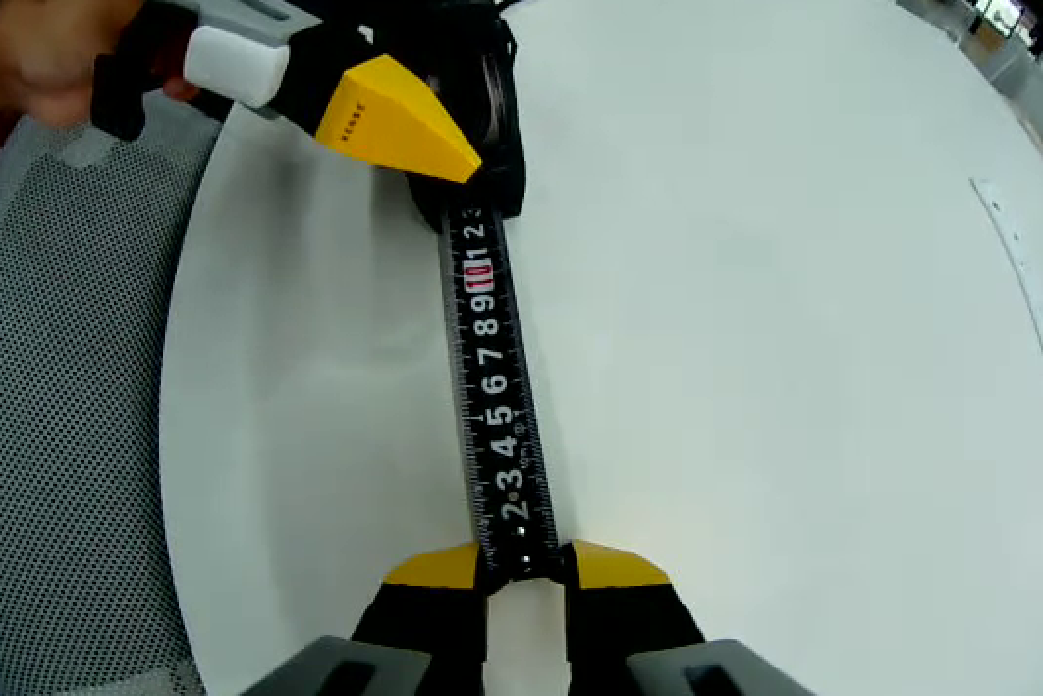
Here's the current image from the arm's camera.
### In this image, is the tape measure at pixel (505, 470) narrower than 5.1 centimetres? Return a boolean.
true

### please estimate depth for the tape measure at pixel (505, 470)
Use centimeters.
11.8 centimetres

